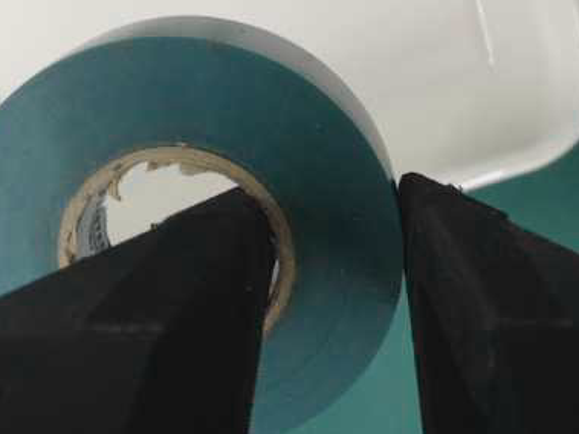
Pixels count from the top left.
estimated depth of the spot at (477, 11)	31.9 centimeters
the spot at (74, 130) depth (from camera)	14.1 centimeters
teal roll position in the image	(170, 138)
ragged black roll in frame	no
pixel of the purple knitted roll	no purple knitted roll in this image
